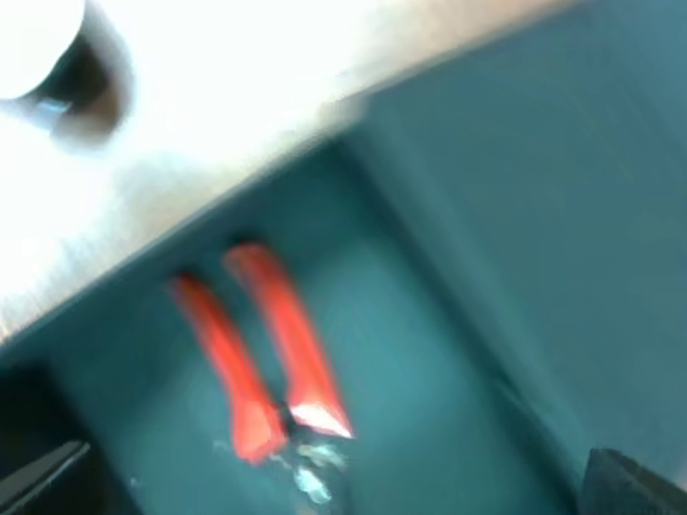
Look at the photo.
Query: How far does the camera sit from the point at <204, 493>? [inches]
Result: 10 inches
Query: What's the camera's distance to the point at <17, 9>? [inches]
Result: 9 inches
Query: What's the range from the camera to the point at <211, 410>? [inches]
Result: 11 inches
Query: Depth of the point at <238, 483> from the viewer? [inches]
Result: 11 inches
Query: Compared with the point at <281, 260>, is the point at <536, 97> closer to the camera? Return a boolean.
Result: true
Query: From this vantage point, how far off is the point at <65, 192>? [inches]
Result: 11 inches
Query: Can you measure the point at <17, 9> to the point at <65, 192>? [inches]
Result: 3 inches
